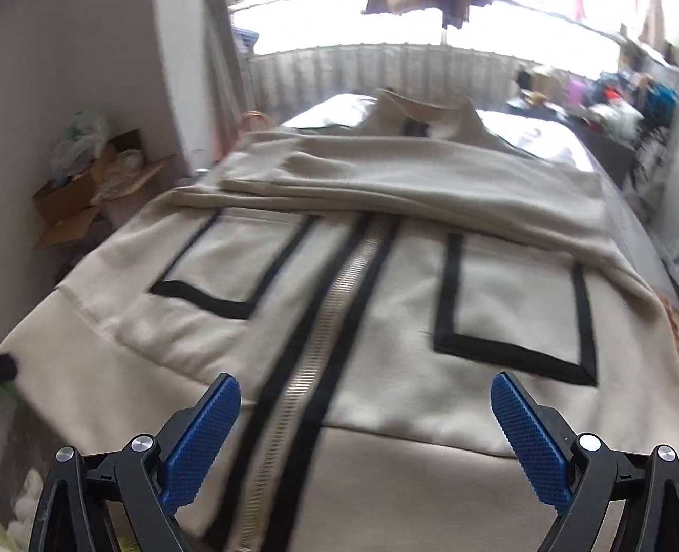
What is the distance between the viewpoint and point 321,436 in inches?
5.43

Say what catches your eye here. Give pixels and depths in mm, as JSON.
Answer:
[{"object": "jacket", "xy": [358, 313], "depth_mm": 190}, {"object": "zipper", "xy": [306, 364], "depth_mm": 167}]

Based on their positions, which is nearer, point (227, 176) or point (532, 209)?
point (532, 209)

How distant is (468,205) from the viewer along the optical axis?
0.803 feet

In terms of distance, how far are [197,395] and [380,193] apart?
0.699 ft

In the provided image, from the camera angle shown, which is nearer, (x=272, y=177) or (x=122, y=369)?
(x=122, y=369)

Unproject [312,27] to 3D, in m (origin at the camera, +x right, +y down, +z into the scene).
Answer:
(-0.227, -1.714, 1.672)

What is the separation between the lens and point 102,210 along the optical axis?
2.517ft

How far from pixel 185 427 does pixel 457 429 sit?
4.93 inches

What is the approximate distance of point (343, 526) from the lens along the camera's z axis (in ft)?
0.36

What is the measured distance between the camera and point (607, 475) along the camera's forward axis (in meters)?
0.04

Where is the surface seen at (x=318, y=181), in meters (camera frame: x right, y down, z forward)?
(-0.020, -0.089, 0.289)

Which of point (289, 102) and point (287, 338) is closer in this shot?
point (287, 338)

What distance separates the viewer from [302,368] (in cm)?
16.5

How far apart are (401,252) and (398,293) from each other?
43 mm

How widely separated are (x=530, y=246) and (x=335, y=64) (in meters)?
2.20

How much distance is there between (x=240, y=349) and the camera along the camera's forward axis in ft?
0.58

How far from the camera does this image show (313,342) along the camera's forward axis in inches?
7.00
